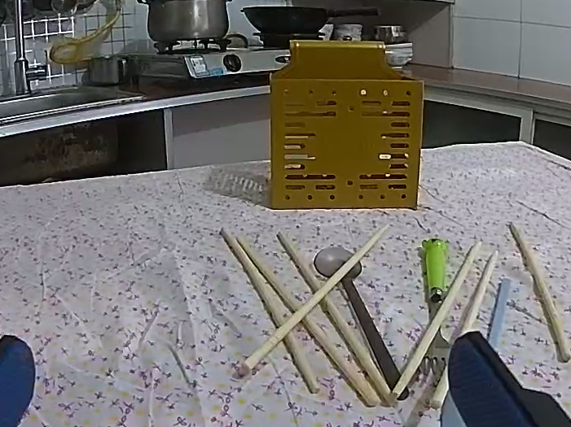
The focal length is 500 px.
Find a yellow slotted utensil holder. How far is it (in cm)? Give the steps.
Location: (346, 136)
Endpoints: (270, 124), (422, 124)
Span in the image = 422 - 270 = 152 px
True span: about 15.2 cm
Depth = focal length * true span / span in the image = 500 * 15.2 / 152 = 50.0 cm
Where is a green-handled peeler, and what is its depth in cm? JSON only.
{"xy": [434, 263], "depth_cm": 36.3}
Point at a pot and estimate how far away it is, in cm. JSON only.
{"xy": [186, 10], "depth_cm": 137.5}
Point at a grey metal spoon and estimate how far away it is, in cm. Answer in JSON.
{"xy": [333, 263], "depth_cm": 37.2}
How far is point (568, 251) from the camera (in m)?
0.373
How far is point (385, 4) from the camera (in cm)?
225.2
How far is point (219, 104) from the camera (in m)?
1.358
